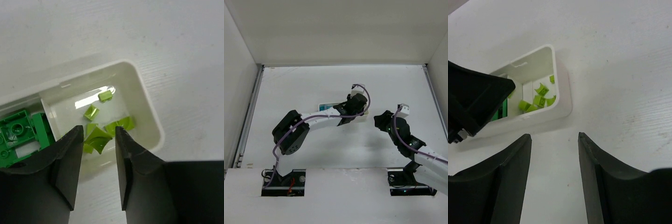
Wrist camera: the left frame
Give the distance from the end effector fingertips to the bright green brick at [15, 136]. Measure in millimetres. 111 mm
what sideways move puts the gripper in line with the white tray at [149, 111] (millimetres)? 47 mm to the right
How far is the white tray at [149, 111] beyond where the jaws currently end, along the gripper axis (millimetres)? 38 mm
